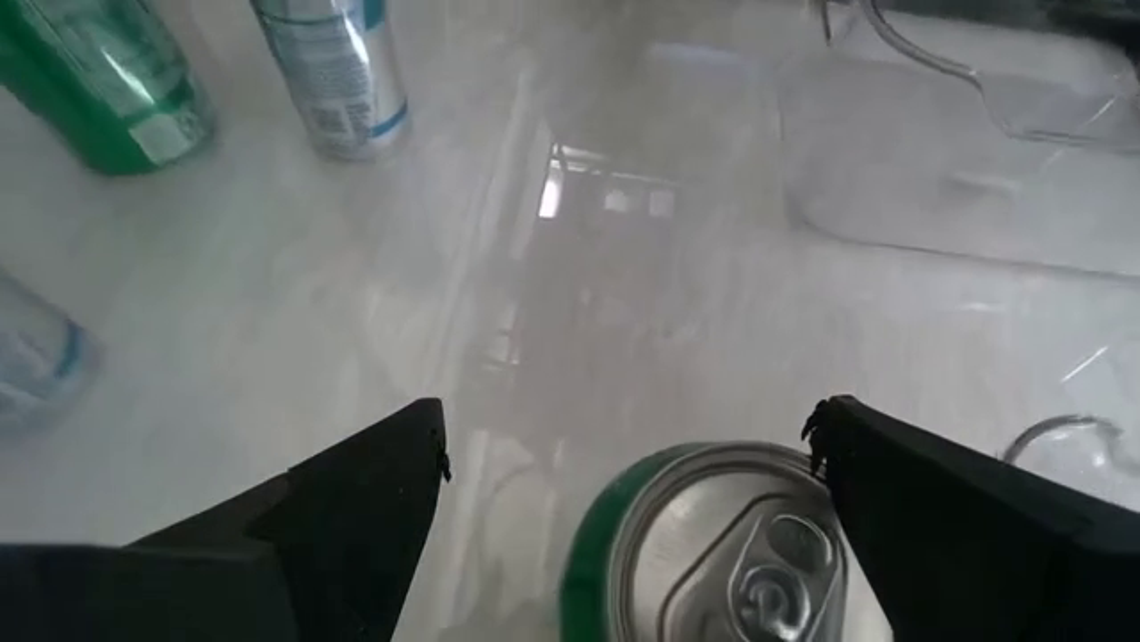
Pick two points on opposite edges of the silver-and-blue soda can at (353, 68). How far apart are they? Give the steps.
Real span ≈ 4.8 cm
Opposite edges: (288, 84), (394, 59)
Span in the image = √((394 − 288)² + (84 − 59)²) = 109 px
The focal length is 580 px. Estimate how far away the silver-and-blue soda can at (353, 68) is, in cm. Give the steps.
Distance from the camera = focal length × real span / span in the image = 580 × 4.8 / 109 = 25.5 cm
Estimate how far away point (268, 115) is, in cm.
29.7
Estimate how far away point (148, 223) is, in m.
0.263
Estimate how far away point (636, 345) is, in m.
0.248
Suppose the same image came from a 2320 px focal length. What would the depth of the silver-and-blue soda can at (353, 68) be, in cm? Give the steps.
Distance from the camera = focal length × real span / span in the image = 2320 × 4.8 / 109 = 102.2 cm
